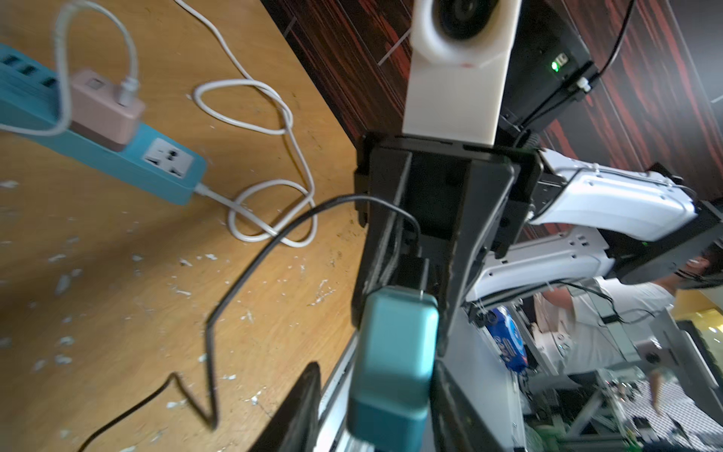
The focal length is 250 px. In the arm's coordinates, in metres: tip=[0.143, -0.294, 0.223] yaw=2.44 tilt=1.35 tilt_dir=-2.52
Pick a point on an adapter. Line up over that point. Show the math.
Adapter: at (394, 364)
Where the gripper would land: (370, 372)
Offset right in the picture ≈ -0.009 m, after correcting for the viewing angle (in raw pixels, the point is right of the landing spot)
Offset up in the picture ≈ -0.004 m
Picture right, in the arm's axes = (cos(yaw), sin(yaw)) = (cos(2.44), sin(2.44)) = (-0.764, 0.645)
Picture up, in the arm's axes = (-sin(yaw), cos(yaw)) = (-0.645, -0.764)
Move = offset right * picture right + offset up * picture up = -0.009 * (-0.764, 0.645) + (-0.004) * (-0.645, -0.764) = (0.009, -0.003) m
Goal = tip + move = (0.143, -0.294) + (0.009, -0.003) = (0.152, -0.297) m
Length of the move = sqrt(0.009^2 + (-0.003)^2) = 0.009 m
Already lined up (within 0.02 m)? 0.009 < 0.02, so yes
